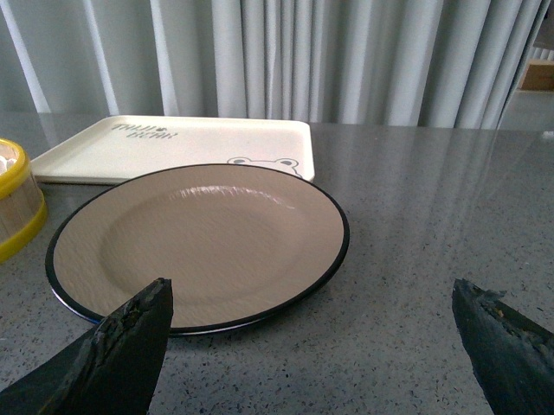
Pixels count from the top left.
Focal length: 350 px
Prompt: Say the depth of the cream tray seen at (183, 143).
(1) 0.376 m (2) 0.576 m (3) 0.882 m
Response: 2

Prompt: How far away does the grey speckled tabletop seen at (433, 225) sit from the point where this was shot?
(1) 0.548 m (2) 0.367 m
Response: 2

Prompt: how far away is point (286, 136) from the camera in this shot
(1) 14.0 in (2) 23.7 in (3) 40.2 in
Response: 2

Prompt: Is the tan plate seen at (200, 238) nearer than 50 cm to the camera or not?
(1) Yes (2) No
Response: 1

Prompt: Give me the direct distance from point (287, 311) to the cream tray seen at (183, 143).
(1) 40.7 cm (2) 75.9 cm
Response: 1

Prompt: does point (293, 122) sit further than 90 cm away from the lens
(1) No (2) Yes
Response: 1

